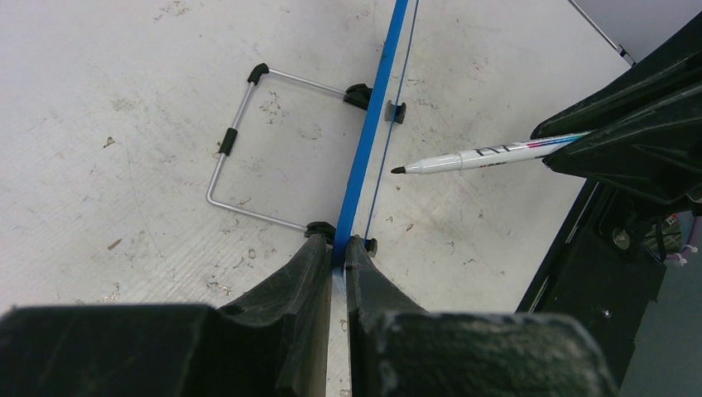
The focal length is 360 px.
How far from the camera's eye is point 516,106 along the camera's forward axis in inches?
19.01

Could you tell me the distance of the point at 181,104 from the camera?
344mm

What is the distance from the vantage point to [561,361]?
0.104 feet

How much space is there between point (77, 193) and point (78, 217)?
0.020 metres

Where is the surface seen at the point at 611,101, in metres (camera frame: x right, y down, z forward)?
(0.135, -0.053, 0.182)

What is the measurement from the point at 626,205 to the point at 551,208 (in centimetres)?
12.4

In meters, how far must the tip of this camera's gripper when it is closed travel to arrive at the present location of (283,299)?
0.069

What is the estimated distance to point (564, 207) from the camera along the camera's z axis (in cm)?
46.6

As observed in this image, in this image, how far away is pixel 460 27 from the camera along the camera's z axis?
48.9 cm

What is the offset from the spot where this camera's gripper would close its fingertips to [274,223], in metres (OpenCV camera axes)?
(-0.066, 0.003, 0.193)

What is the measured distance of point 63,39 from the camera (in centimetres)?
32.6

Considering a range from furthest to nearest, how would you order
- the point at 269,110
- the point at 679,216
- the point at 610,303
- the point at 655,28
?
the point at 655,28 → the point at 679,216 → the point at 610,303 → the point at 269,110

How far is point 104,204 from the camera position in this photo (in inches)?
11.90

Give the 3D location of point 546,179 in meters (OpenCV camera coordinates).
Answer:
(0.260, -0.031, 0.468)

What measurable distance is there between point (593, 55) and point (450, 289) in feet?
1.546

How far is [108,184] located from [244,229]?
0.121m

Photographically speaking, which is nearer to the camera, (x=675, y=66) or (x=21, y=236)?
(x=675, y=66)

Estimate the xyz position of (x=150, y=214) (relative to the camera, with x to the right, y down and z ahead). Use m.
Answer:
(-0.174, 0.010, 0.311)

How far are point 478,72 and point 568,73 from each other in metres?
0.170

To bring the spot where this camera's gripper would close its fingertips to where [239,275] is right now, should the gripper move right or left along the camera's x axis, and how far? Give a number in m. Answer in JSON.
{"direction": "left", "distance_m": 0.093}

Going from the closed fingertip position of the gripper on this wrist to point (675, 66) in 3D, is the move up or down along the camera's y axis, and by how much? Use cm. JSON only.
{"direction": "up", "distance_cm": 8.5}

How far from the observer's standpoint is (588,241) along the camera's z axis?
45.7cm

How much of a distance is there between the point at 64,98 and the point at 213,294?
21.8 cm

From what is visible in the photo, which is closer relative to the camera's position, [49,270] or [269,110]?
[49,270]

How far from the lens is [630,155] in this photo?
0.596 feet

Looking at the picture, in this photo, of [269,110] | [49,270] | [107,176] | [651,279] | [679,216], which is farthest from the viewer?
[679,216]

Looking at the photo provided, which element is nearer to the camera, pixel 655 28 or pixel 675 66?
pixel 675 66
